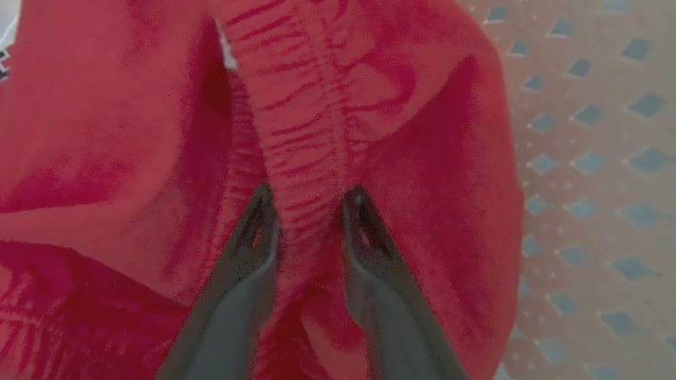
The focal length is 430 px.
what's the real distance the spot at x=595, y=106 to the spot at x=637, y=174
Around 20 millimetres.
What's the camera's distance to the spot at x=577, y=376?
Around 122 millimetres.
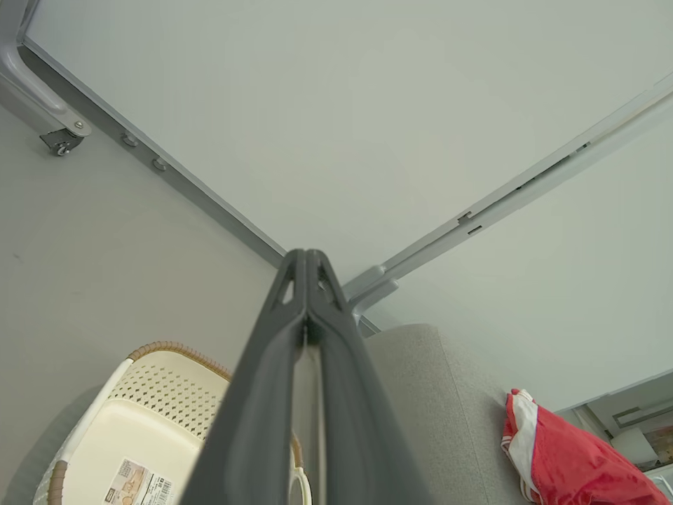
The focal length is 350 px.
what's the real distance the spot at x=430, y=66 to the spot at x=186, y=63
Around 477 millimetres.
What's the camera's distance to the spot at x=186, y=63?
Around 634 millimetres.
